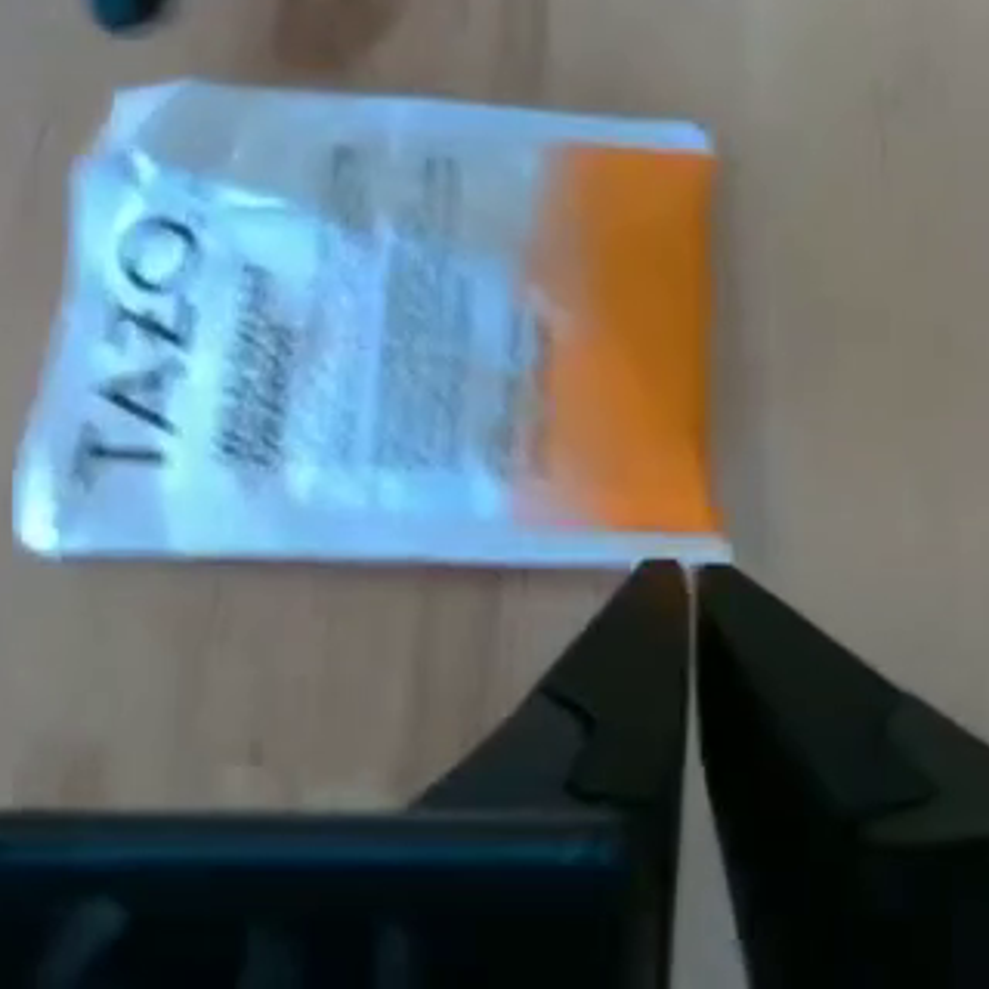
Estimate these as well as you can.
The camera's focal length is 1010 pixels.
Operator: Would you mind estimating how wide the white-and-orange tea sachet at (384, 332) is?
Robot: 0.082 m
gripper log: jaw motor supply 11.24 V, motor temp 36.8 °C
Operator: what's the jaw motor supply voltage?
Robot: 11.24 V
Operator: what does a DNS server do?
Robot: It translates domain names into IP addresses so computers can find each other on a network.
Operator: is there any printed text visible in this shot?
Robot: Yes, there is
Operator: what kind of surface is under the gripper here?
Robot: It looks like a light brown wooden surface.
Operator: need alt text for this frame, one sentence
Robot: A white and orange Tazo packet lies on a wooden surface beside the tips of a black gripper.
